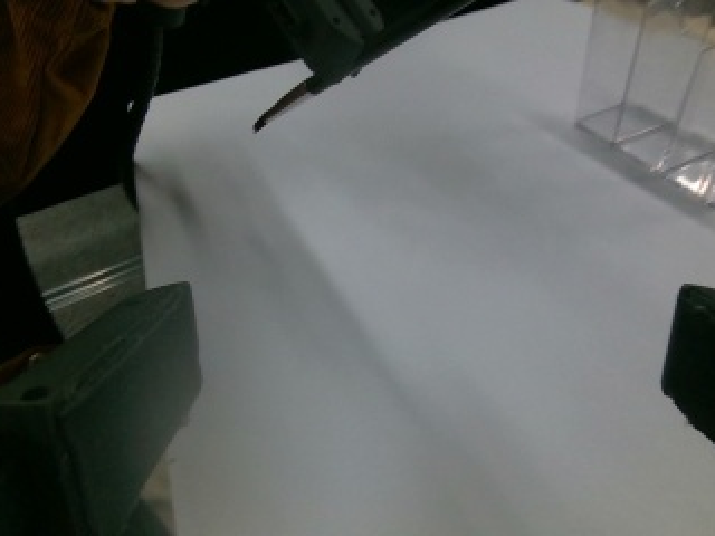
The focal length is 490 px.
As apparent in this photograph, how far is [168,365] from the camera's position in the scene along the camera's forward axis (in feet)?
0.267

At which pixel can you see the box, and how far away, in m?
[696,101], 0.255 m

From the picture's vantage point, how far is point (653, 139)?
291 mm

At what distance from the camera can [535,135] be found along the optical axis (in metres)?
0.352

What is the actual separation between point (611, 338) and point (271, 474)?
6.46 inches

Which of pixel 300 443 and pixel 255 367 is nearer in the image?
pixel 300 443

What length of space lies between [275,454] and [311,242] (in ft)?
0.444

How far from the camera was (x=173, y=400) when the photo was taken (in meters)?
0.084

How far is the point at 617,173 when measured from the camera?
30.7 cm

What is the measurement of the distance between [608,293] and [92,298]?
1.293m

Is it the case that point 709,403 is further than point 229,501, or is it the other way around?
point 229,501

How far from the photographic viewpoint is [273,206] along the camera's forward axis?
33.7 centimetres

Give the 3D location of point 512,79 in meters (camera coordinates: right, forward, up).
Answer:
(0.138, 0.420, 0.167)

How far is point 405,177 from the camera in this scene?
1.110ft

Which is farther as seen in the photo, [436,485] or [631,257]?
[631,257]

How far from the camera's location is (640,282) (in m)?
0.241

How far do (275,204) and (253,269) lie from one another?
0.063 metres

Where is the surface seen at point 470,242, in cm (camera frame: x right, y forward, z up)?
(6.7, 28.2, 1.5)
